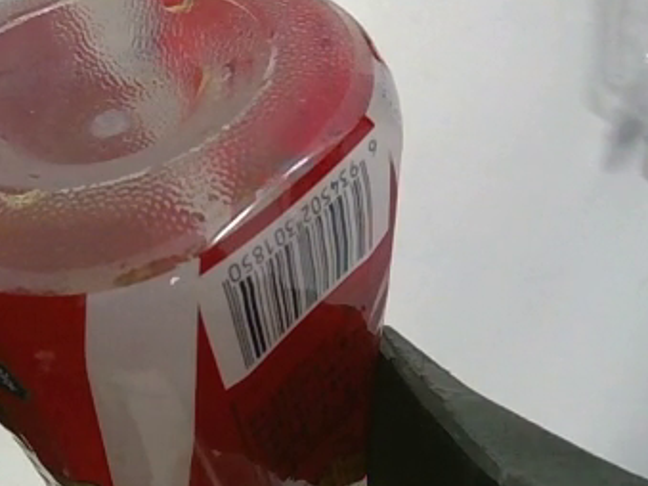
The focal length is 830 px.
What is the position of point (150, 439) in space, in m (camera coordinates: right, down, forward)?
(-0.022, 0.025, 0.102)

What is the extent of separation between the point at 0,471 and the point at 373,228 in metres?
0.24

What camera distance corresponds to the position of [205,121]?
3.88 inches

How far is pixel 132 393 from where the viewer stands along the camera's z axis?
9.5cm

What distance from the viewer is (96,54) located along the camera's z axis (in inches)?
4.47

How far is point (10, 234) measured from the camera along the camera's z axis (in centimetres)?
8.8

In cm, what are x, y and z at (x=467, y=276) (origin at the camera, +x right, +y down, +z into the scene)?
(6.8, 1.6, 41.9)

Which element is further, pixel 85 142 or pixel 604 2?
pixel 604 2

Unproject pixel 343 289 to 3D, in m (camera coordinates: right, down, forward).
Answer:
(0.002, 0.006, 0.109)

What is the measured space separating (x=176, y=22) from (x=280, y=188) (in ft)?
0.13

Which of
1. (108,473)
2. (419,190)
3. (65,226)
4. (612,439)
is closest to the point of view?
(65,226)

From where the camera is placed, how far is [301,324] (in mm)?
104

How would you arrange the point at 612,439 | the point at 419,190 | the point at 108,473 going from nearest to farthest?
1. the point at 108,473
2. the point at 419,190
3. the point at 612,439

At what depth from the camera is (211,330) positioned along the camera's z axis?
0.303 ft

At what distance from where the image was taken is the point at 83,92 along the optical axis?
10.7 cm

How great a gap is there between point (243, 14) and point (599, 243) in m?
0.40

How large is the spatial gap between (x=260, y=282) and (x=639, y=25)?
1.101 ft

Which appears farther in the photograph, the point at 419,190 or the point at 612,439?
the point at 612,439

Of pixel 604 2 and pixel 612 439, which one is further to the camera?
pixel 612 439

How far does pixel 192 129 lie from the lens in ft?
0.32

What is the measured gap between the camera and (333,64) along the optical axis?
0.10 metres

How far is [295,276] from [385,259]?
0.079ft

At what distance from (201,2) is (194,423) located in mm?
61
